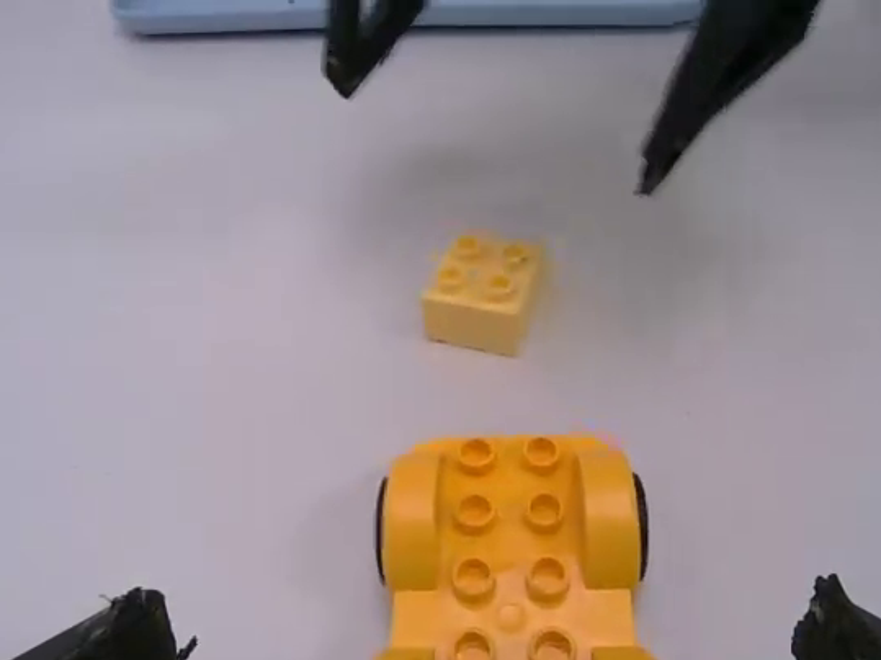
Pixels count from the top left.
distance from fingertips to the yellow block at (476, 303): 12.1 centimetres.
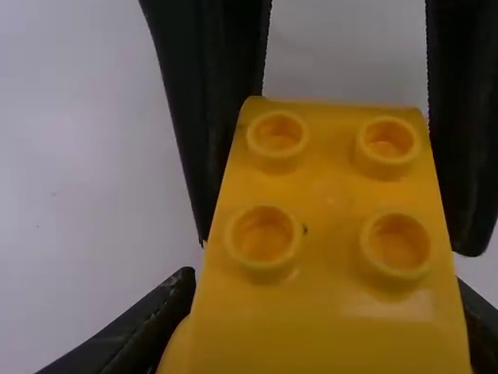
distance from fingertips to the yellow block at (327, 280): 5.1 centimetres.
